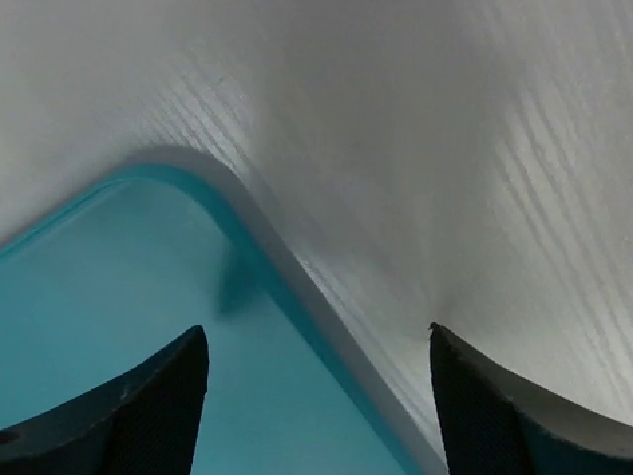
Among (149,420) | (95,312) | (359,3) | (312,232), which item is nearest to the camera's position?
(149,420)

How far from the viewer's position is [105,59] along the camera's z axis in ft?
0.418

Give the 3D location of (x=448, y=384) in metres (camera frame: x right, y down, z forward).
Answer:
(0.031, 0.035, 0.121)

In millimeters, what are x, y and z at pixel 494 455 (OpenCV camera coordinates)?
(31, 38, 89)

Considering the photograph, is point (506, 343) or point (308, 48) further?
point (506, 343)

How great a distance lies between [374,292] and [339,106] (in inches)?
2.07

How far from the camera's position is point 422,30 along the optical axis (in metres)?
0.116

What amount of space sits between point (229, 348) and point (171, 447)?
2.14 inches

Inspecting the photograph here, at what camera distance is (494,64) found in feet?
0.385

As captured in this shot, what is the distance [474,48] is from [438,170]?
1.14 inches

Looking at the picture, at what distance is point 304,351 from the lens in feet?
0.522

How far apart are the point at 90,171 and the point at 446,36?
9.6cm

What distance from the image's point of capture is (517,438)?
79 millimetres

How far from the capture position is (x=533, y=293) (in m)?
0.142

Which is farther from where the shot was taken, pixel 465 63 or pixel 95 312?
pixel 95 312

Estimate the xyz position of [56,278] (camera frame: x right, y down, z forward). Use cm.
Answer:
(-7.8, 1.3, 15.8)

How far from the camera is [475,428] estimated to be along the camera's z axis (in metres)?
0.099

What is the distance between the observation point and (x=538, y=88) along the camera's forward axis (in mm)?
119

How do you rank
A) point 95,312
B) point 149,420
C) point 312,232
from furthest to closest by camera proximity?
point 95,312 → point 312,232 → point 149,420

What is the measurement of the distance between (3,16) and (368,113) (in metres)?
0.089

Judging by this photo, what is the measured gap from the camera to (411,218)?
136 millimetres

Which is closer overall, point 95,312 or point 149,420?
point 149,420
